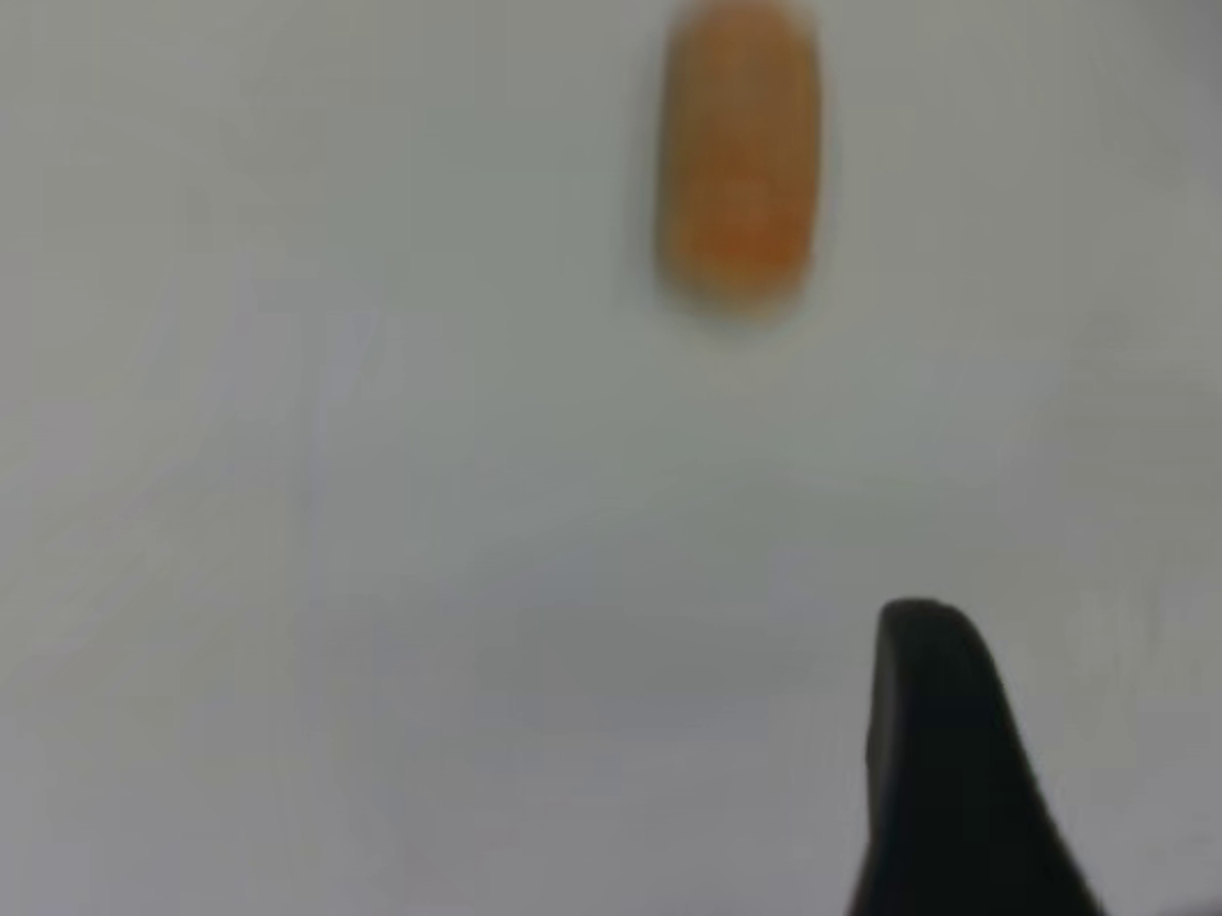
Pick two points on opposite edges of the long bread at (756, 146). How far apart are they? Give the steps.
Real size ≈ 6.2 cm
Edge pixels: (659, 142), (820, 149)
Size in the image = √((820 − 659)² + (149 − 142)²) = 161 px
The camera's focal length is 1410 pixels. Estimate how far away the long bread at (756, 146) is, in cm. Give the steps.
Distance from the camera = focal length × real size / size in the image = 1410 × 6.2 / 161 = 54.3 cm
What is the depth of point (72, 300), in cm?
55.9
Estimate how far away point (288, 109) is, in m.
0.604
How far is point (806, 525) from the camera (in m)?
0.488
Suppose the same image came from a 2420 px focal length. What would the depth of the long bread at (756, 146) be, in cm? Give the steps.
Distance from the camera = focal length × real size / size in the image = 2420 × 6.2 / 161 = 93.2 cm
